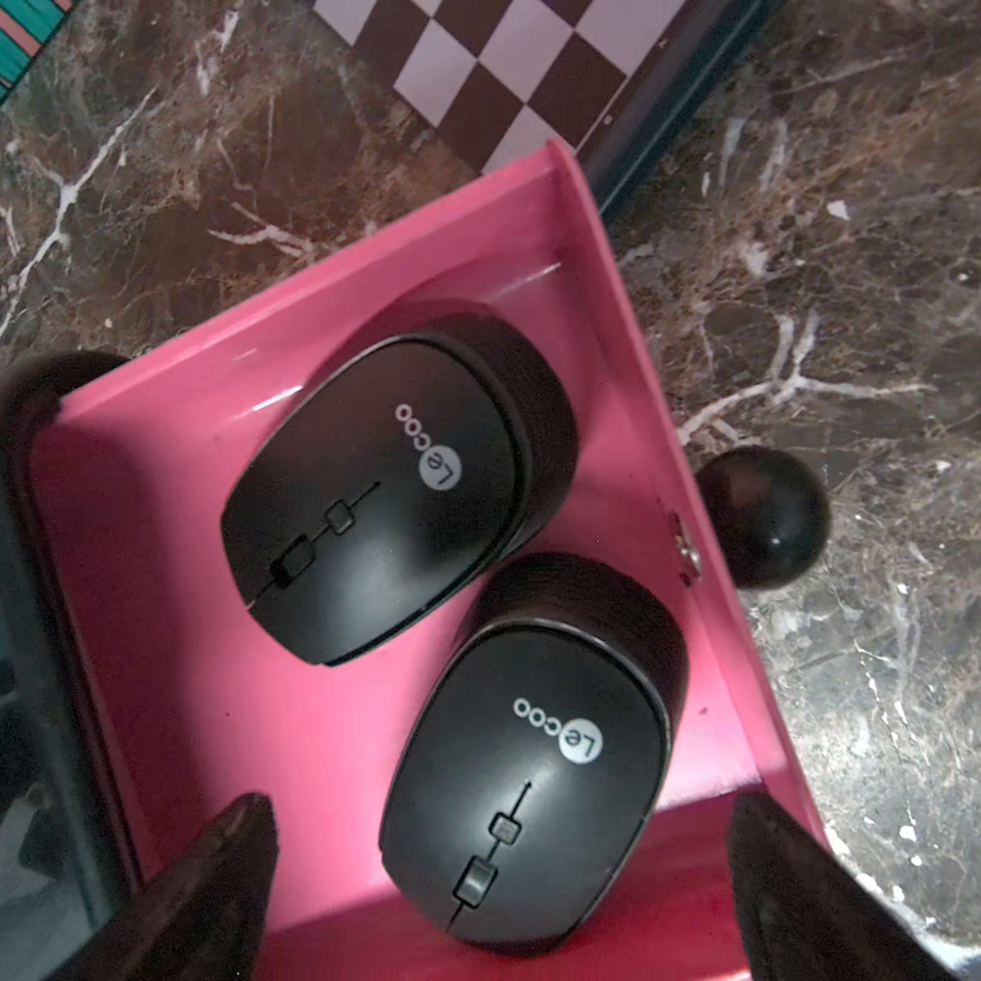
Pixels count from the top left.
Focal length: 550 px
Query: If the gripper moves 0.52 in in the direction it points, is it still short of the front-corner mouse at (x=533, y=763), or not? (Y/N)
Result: Y
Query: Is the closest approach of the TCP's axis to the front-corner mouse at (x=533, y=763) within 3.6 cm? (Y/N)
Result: Y
